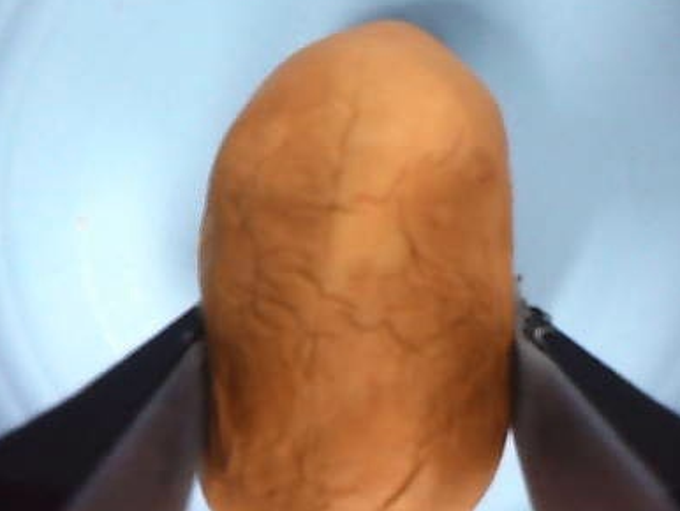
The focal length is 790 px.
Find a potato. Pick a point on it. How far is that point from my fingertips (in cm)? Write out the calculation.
Where the fingertips would meet: pixel (361, 325), depth ~ 13.4 cm
Potato: pixel (358, 228), depth ~ 10.7 cm
Forward = object depth - fingertip depth = 10.7 - 13.4 = -2.7 cm
Right of the fingertips ~ 0.0 cm
Down from the fingertips ~ -1.8 cm
Straight-line distance = sqrt(forward**2 + right**2 + down**2) = sqrt((-2.7)**2 + 0.0**2 + (-1.8)**2) = 3.2 cm
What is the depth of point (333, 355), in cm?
10.8
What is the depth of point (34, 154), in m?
0.164
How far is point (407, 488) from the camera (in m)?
0.109
